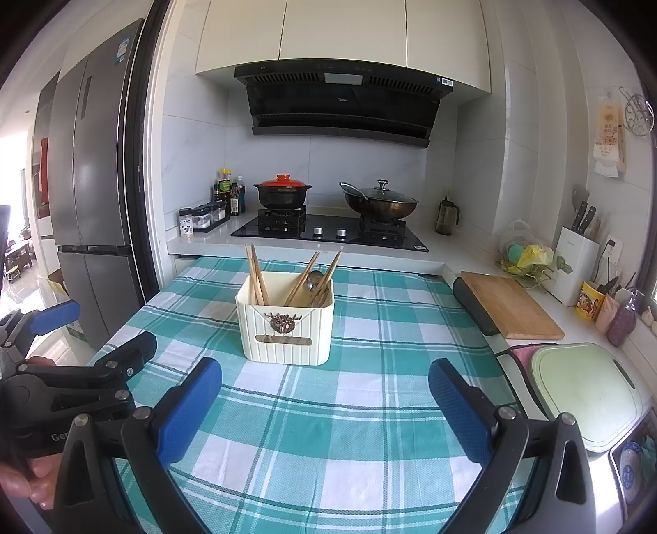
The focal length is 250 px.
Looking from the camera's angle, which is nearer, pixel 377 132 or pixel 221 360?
pixel 221 360

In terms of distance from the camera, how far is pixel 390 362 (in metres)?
0.46

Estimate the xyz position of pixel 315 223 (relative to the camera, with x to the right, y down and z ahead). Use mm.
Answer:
(-36, -275, 1125)

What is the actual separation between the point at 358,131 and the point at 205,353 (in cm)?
112.7

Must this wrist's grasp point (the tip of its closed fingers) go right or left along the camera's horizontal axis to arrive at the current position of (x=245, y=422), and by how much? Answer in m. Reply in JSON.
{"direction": "left", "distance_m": 0.117}

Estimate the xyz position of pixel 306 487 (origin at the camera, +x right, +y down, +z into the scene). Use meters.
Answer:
(-0.022, 0.255, 0.239)

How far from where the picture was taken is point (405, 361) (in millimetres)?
460

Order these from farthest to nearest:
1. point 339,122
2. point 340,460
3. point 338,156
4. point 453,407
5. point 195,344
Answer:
point 338,156, point 339,122, point 195,344, point 340,460, point 453,407

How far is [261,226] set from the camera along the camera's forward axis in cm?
101.7

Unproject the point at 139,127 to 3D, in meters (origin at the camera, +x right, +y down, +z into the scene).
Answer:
(-0.635, -0.539, 0.567)

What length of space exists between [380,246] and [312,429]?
70.2 cm

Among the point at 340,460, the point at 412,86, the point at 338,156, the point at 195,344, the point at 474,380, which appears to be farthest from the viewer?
the point at 338,156

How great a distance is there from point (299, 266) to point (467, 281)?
1.707ft

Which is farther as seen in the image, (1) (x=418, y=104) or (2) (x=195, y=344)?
(1) (x=418, y=104)

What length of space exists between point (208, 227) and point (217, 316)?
0.57m

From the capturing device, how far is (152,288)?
2.808 ft

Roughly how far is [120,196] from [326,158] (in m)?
1.00

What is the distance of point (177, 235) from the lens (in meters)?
0.90

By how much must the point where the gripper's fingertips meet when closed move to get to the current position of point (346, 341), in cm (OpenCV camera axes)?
(4.6, 8.2, 38.2)

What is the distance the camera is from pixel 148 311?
21.18 inches

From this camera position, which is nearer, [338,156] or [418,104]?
[418,104]

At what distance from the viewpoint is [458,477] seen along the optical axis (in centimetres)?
23.5

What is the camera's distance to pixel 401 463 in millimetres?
269

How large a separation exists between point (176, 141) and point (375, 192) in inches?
33.19

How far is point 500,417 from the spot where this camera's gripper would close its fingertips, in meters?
0.09

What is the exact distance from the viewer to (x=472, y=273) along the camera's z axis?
68.5 centimetres

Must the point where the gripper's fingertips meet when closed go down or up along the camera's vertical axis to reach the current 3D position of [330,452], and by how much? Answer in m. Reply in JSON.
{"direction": "down", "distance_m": 0.194}
